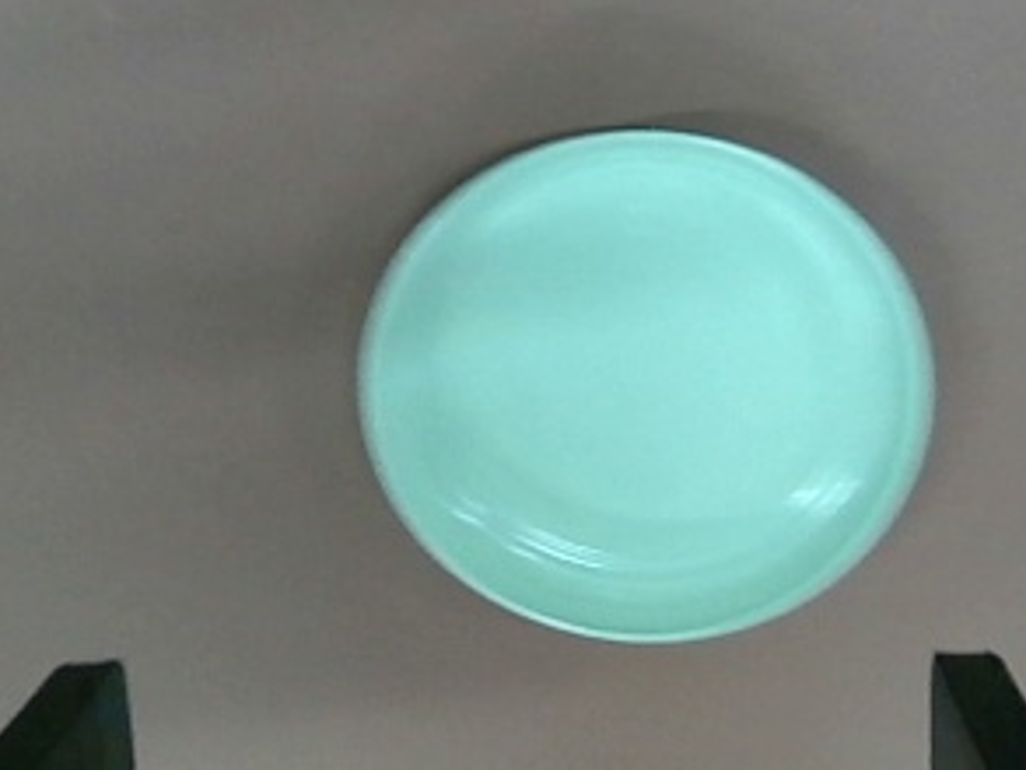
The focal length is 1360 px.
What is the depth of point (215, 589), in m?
0.537
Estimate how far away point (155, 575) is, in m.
0.536
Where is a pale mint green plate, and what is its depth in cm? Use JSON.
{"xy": [649, 365], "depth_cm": 49.8}
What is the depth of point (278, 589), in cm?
53.6
